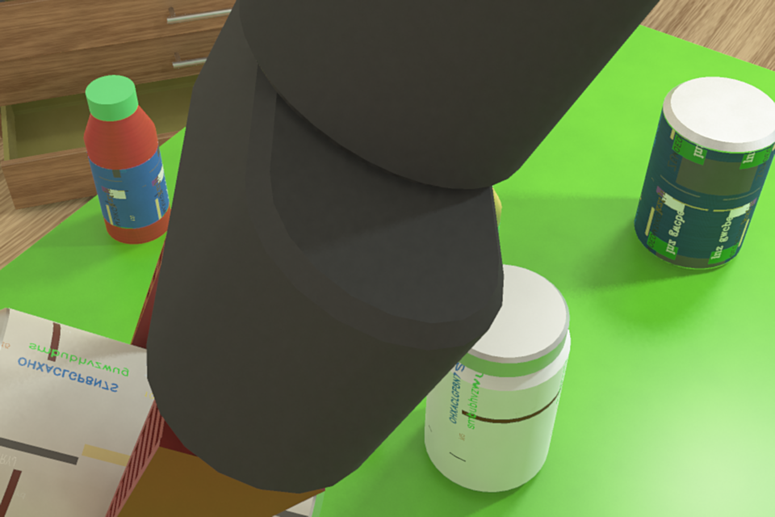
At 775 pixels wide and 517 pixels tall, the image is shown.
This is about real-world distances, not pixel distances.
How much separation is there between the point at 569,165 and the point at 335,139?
1.980 feet

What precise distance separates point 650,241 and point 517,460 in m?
0.218

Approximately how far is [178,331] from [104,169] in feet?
1.615

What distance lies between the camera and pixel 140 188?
26.98 inches

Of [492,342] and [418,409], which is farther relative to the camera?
[418,409]

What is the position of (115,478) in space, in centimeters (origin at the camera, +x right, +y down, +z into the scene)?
(-7.7, 6.2, 29.8)

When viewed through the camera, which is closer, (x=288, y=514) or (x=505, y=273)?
(x=288, y=514)

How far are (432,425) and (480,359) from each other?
3.22 inches

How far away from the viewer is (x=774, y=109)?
2.137 ft

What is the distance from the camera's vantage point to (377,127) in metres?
0.193

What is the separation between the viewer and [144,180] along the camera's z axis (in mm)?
684

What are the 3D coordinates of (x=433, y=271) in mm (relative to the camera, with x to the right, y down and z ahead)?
(8, 2, 192)

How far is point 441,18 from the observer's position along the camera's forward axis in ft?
0.581

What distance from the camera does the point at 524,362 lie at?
1.649 feet

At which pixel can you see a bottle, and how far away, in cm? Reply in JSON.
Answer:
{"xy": [125, 162], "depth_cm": 66.7}

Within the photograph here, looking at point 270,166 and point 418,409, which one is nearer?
point 270,166

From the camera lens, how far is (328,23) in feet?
0.612

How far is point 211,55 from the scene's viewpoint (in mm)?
272
